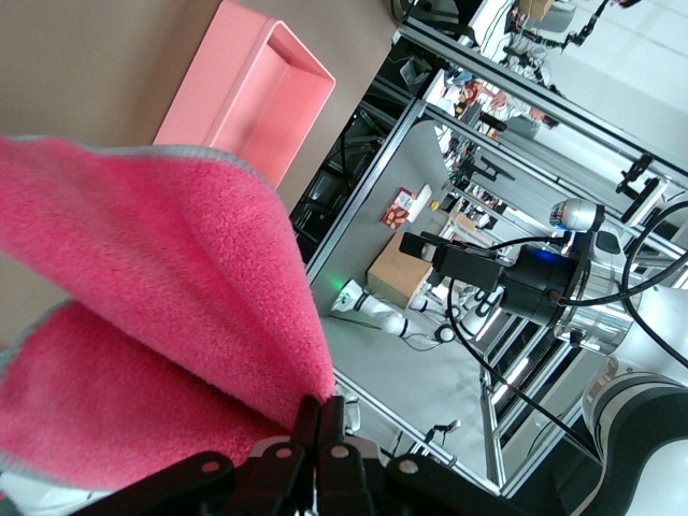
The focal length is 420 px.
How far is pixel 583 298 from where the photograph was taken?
1.354 ft

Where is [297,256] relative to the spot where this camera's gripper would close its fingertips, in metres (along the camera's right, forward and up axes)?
(-0.011, 0.018, 0.065)

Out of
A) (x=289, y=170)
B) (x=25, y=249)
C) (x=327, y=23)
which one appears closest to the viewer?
(x=25, y=249)

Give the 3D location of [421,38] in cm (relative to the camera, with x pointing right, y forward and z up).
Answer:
(18.8, 104.2, 56.5)

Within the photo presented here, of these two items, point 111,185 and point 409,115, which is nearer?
point 111,185

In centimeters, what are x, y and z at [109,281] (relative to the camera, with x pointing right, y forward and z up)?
(-9.2, 16.0, -0.7)

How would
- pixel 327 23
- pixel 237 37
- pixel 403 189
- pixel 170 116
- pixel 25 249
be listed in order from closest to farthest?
1. pixel 25 249
2. pixel 237 37
3. pixel 170 116
4. pixel 327 23
5. pixel 403 189

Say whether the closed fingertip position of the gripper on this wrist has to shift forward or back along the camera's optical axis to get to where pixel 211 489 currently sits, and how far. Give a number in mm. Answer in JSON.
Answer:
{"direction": "back", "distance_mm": 60}

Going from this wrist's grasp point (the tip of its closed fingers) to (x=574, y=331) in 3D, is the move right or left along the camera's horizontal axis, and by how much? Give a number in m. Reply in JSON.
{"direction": "right", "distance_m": 0.242}

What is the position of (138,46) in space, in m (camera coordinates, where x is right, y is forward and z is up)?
(-0.260, 0.513, 0.268)

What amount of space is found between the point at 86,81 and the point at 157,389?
1.550ft

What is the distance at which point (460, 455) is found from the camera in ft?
6.348

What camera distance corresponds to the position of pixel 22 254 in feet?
0.521

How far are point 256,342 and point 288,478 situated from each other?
0.068 m

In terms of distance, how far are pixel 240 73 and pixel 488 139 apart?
1.242m

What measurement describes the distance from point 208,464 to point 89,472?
3.21 inches

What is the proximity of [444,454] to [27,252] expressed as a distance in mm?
1788

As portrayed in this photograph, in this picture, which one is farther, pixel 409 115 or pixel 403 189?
pixel 403 189

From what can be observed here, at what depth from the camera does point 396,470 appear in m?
0.108

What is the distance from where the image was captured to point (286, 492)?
95 mm

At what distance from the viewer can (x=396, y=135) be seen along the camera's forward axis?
1714 millimetres

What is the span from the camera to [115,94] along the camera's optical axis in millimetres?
524

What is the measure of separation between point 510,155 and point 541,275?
1.295m

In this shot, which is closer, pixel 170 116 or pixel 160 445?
pixel 160 445

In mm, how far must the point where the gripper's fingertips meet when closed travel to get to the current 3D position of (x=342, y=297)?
2116

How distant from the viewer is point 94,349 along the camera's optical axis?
0.567ft

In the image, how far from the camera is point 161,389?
0.169 meters
